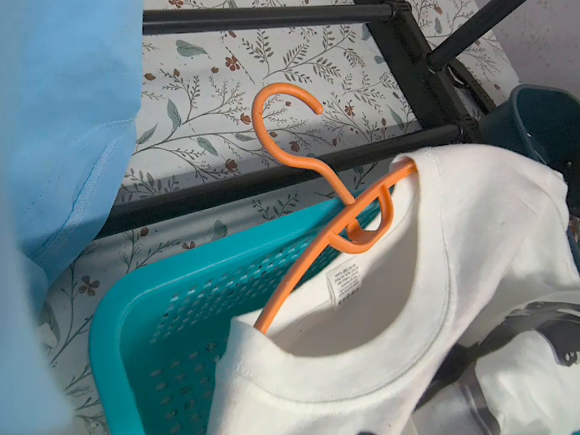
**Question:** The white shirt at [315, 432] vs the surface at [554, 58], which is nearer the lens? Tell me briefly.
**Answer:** The white shirt at [315, 432], it seems.

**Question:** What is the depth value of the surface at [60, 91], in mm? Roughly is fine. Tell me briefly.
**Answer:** 195 millimetres.

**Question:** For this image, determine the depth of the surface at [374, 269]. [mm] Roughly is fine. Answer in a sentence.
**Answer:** The depth is 286 millimetres.

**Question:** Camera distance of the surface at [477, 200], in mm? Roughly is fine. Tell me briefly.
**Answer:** Looks like 327 millimetres.

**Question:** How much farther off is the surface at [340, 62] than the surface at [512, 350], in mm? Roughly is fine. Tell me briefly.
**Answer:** Close to 230 millimetres.

